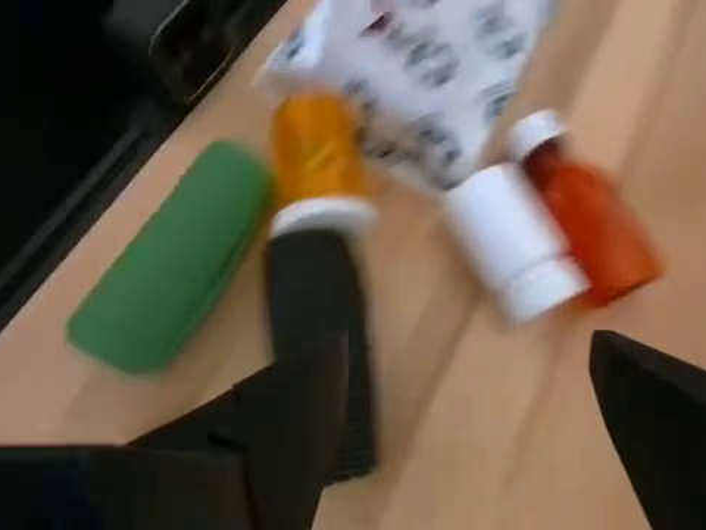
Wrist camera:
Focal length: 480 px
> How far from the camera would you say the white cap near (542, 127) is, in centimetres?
24 centimetres
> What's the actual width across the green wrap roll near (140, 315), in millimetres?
43 millimetres
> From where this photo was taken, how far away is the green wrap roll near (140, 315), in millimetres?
188 millimetres
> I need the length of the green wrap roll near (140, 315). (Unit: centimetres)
10 centimetres
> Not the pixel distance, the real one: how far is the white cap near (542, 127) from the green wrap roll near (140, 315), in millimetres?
203 millimetres
